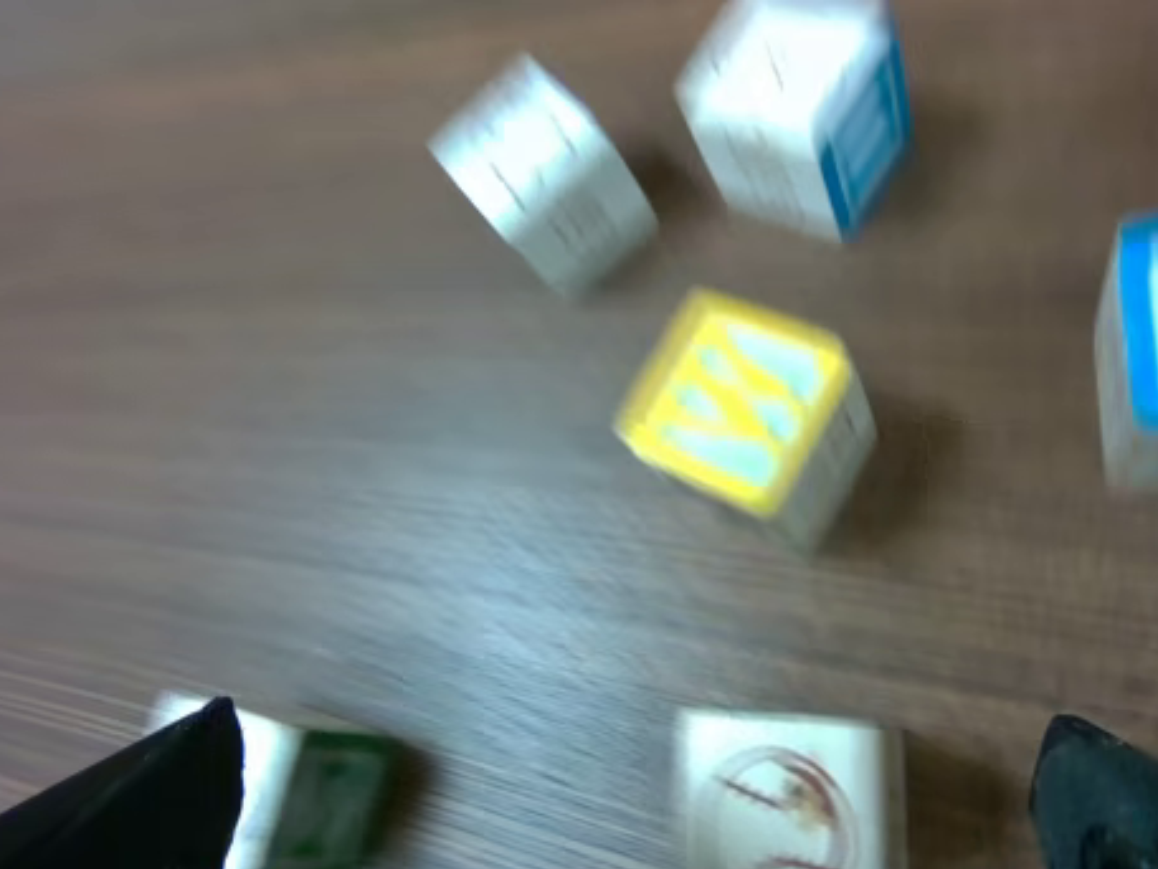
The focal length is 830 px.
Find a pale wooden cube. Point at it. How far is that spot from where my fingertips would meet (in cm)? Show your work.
Where the fingertips would meet: pixel (636, 755), depth: about 9.5 cm
Pale wooden cube: pixel (530, 160), depth: about 17.2 cm
Forward = object depth - fingertip depth = 17.2 - 9.5 = 7.7 cm
Right of the fingertips: about -2.2 cm
Down from the fingertips: about -9.6 cm
Total distance = sqrt(forward^2 + right^2 + down^2) = sqrt(7.7^2 + (-2.2)^2 + (-9.6)^2) = 12.5 cm
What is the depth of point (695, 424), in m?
0.134
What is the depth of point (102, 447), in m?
0.242
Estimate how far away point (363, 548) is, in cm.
19.2
